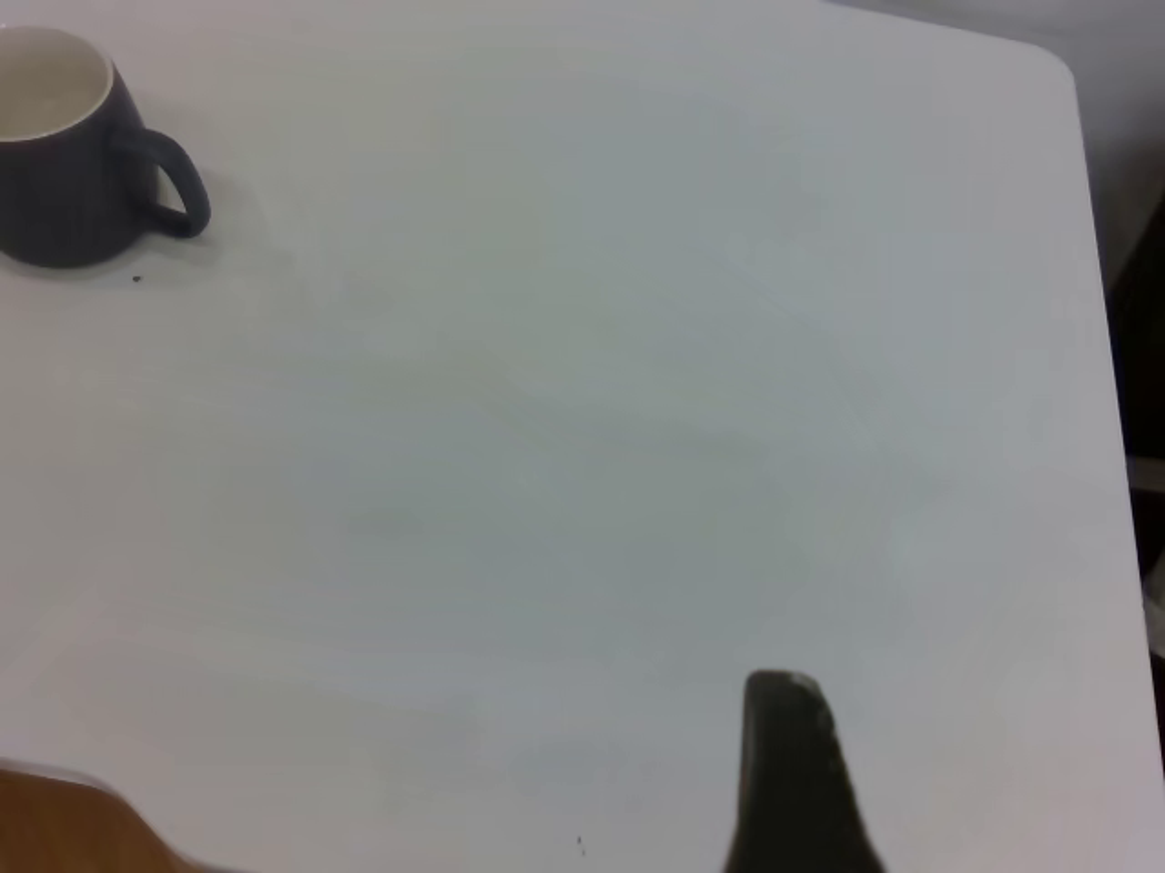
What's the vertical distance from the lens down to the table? 18.4 inches
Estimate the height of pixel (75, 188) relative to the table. 2.3 inches
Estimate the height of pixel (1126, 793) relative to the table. 0.0 inches
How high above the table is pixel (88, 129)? 3.3 inches
